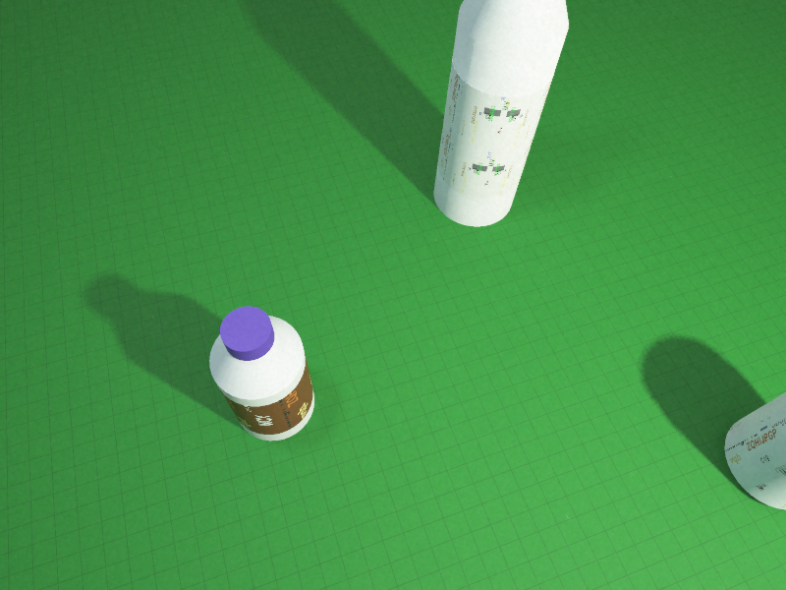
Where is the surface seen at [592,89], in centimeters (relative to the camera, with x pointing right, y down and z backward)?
(22.2, -22.8, -64.4)

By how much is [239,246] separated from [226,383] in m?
0.194

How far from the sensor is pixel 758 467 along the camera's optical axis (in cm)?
39.6

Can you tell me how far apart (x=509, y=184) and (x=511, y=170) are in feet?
0.062

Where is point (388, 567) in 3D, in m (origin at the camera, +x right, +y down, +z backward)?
(-0.003, 0.184, -0.389)

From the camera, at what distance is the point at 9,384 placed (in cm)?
44.6

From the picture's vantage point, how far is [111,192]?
0.547 meters

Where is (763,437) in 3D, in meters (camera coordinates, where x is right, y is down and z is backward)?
(0.249, 0.095, -0.388)

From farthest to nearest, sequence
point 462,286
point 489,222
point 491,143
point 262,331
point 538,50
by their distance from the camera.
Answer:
point 489,222 > point 462,286 > point 491,143 > point 538,50 > point 262,331

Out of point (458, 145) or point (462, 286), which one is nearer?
point (458, 145)

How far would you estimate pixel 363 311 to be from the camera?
49.0 centimetres

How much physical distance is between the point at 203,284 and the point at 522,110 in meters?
0.296

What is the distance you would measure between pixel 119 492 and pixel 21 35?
55.2cm

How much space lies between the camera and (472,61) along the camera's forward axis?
0.401 metres

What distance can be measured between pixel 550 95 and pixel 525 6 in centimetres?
28.9

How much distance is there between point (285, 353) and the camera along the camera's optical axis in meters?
0.360

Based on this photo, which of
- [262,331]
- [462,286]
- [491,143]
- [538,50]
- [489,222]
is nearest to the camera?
[262,331]

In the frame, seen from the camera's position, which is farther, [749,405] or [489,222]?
[489,222]

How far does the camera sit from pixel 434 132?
60.2 cm

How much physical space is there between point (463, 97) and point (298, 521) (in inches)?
12.88

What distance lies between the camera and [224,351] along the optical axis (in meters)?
0.353

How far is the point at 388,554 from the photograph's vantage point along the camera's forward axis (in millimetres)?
394

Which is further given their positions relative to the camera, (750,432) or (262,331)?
(750,432)
